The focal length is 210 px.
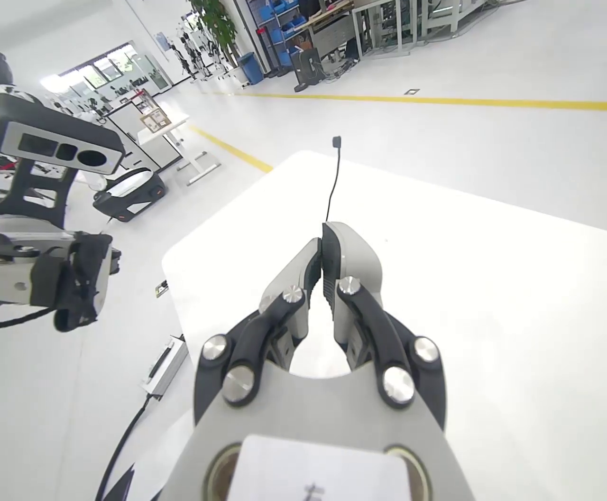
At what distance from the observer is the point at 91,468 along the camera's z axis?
37.80 inches

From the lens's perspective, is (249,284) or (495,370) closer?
(495,370)

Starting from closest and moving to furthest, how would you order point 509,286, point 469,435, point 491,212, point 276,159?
point 469,435 → point 509,286 → point 491,212 → point 276,159

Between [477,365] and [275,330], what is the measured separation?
1.010 ft

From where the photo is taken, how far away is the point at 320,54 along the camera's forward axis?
3405 mm

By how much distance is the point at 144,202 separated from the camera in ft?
8.22

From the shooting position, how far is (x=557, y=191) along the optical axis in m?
1.09

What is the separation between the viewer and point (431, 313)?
0.31 metres

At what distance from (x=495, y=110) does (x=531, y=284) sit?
6.479ft

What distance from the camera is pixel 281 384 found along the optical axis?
0.198ft

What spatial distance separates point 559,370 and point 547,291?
3.78 inches

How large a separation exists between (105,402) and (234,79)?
5.95 meters

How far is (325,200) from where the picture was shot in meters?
0.55

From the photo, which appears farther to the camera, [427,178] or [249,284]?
[427,178]

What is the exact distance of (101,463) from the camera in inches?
37.80

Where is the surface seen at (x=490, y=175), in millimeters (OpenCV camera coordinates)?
(1028, -357, 1291)

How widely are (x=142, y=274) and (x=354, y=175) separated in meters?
2.08

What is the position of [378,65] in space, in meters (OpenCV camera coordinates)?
(0.827, -2.443, 3.066)

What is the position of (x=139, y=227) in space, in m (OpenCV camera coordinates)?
(-2.033, -0.075, 2.355)

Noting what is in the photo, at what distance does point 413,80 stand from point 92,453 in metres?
3.82

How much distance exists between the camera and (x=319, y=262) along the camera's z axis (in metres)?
0.11

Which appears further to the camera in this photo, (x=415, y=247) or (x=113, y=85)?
(x=113, y=85)

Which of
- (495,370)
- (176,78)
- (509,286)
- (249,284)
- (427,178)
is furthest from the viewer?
(176,78)
